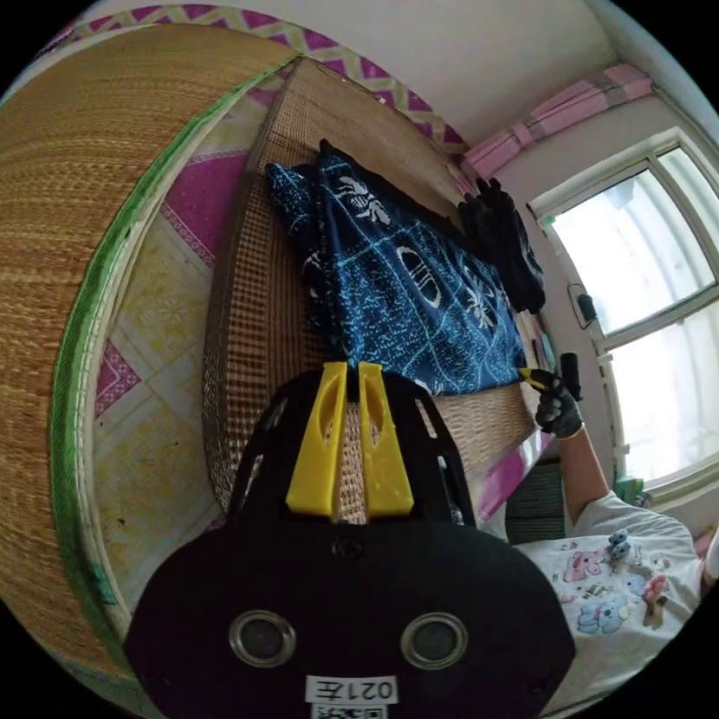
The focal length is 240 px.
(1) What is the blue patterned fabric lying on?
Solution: A brown woven mat
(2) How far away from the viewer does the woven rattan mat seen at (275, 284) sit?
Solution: 7.5 in
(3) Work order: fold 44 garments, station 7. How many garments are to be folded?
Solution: The work order calls for 44 garments to be folded.
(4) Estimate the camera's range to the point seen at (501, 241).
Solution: 22.3 in
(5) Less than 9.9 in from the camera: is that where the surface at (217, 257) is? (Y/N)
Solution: Y
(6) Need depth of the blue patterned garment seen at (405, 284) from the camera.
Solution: 9.9 in
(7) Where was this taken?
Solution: It was taken in a room with woven mats and a bright window.
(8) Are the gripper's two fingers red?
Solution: No, they are yellow.
